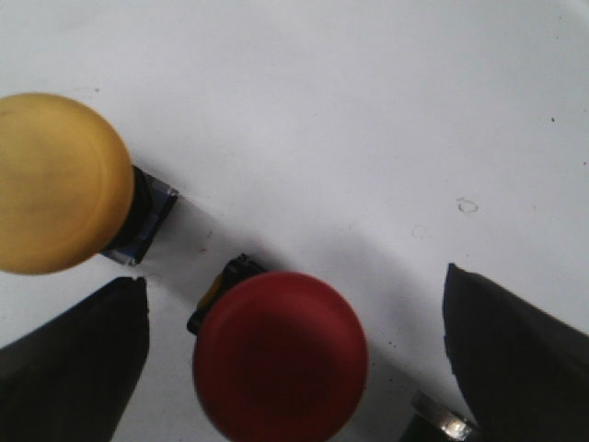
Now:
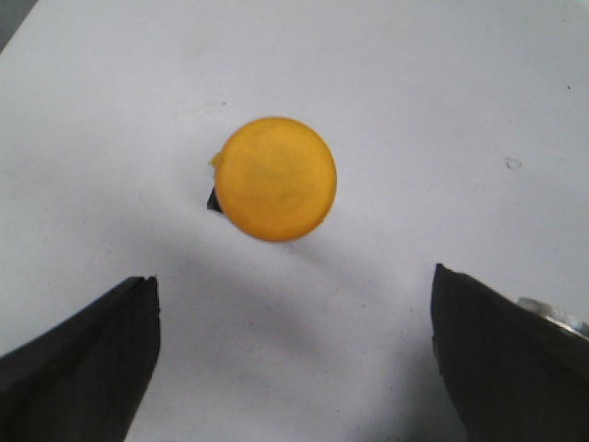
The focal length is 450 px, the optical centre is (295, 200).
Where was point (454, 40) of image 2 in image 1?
[407, 45]
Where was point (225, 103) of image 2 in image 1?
[98, 90]
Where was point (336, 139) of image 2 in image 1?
[237, 149]
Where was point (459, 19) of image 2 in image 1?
[417, 21]
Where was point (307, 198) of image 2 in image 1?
[69, 215]
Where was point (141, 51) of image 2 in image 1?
[3, 17]
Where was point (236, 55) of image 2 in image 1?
[122, 34]
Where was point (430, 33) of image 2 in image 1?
[376, 34]
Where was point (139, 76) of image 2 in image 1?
out of view
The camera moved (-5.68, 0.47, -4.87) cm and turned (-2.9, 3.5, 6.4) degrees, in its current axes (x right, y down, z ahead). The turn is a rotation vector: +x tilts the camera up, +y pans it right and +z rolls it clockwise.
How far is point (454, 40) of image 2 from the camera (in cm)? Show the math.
Same point in image 1: (407, 45)
Lens distortion: small
With the camera's turn undone = (407, 45) rotated by (2.9, -3.5, -6.4) degrees = (361, 11)
Shift in x = 361 - 454 = -93 px
Pixels from centre = 361 - 295 = 66 px
Depth = (focal length × move right - pixels from centre × move ahead) / shift = (450 × (-5.68) - 66 × (-4.87)) / (-93) = (-2556 - (-321.42)) / (-93) = -2234.58 / (-93) = 24.0 cm
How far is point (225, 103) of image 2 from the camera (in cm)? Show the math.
Same point in image 1: (98, 90)
Lens distortion: small
With the camera's turn undone = (98, 90) rotated by (2.9, -3.5, -6.4) degrees = (49, 87)
Shift in x = 49 - 225 = -176 px
Pixels from centre = 49 - 295 = -246 px
Depth = (focal length × move right - pixels from centre × move ahead) / shift = (450 × (-5.68) - (-246) × (-4.87)) / (-176) = (-2556 - 1198.02) / (-176) = -3754.02 / (-176) = 21.3 cm
